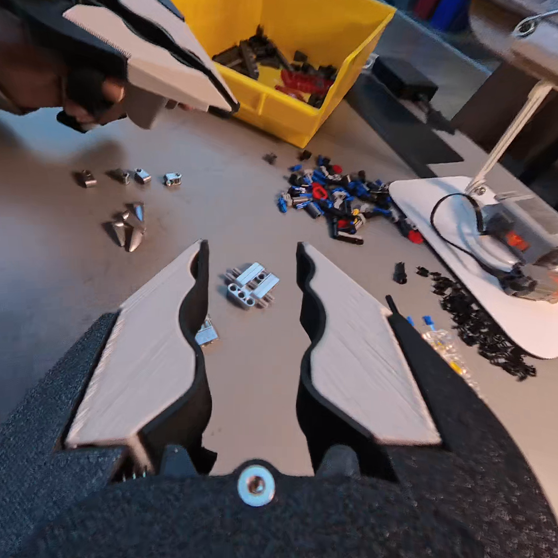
Query: Depth estimate for the spot at pixel (21, 160), please. I need it in millimetres.
Result: About 255 mm.
Query: Would you say the spot at pixel (385, 88) lies more than 1000 mm from where the camera is? Return a boolean.
Result: false
Query: Looking at this photo, what's the depth of the spot at pixel (481, 202)? I need it in millimetres.
Result: Its depth is about 405 mm.
Query: How far is the spot at pixel (385, 88) from the spot at pixel (21, 160)? I need it in millimetres.
Result: Looks like 563 mm.
Query: In this picture, how far from the camera is the spot at pixel (450, 115)? I need it in millimetres.
Result: It's about 2487 mm away.
Query: In this picture, how far from the camera is the spot at pixel (363, 53)? I need it in millimetres.
Result: About 380 mm.
Query: In this picture, how far from the camera is the spot at pixel (442, 309)? I need it in millimetres.
Result: I'd estimate 289 mm.
